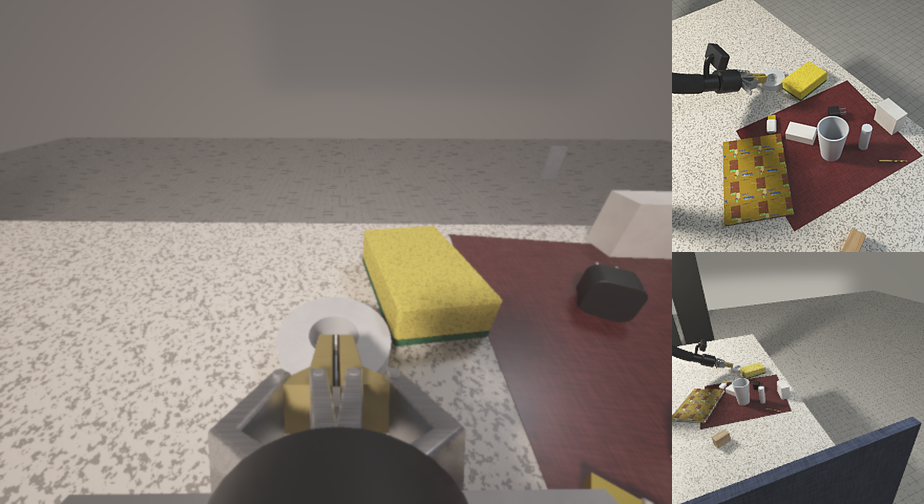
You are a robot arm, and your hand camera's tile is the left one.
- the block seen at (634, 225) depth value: 10.8in
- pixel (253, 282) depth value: 10.2in
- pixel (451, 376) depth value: 7.0in
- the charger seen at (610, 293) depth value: 8.2in
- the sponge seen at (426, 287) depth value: 7.7in
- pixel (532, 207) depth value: 83.3in
